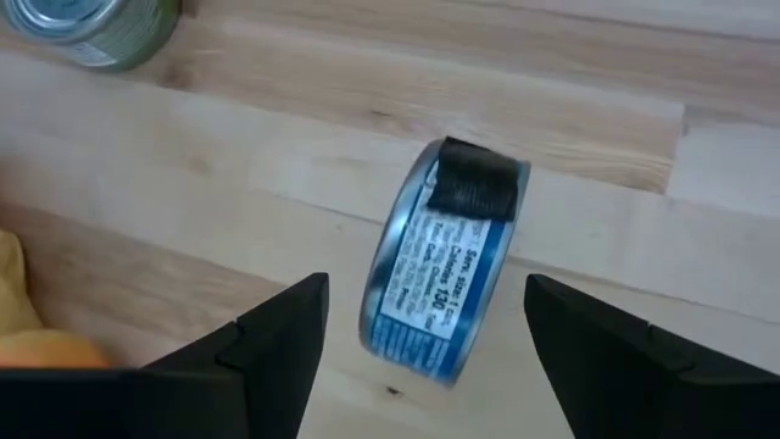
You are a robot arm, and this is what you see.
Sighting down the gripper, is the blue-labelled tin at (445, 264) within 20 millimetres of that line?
Yes.
